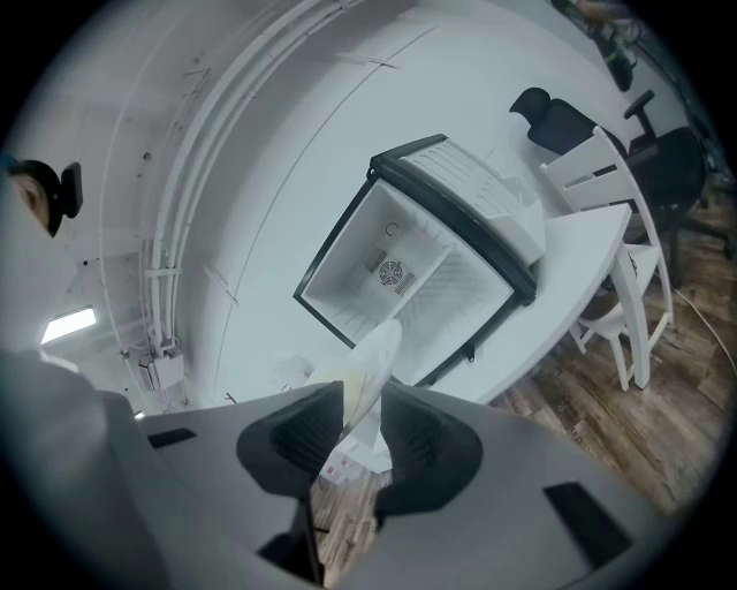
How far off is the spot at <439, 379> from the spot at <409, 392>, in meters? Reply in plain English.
The spot at <439, 379> lies at a distance from the spot at <409, 392> of about 0.4 m.
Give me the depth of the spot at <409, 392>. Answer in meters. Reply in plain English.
The spot at <409, 392> is at a depth of 0.1 m.
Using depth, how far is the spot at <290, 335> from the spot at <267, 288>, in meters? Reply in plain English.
The spot at <267, 288> lies at a distance from the spot at <290, 335> of about 0.4 m.
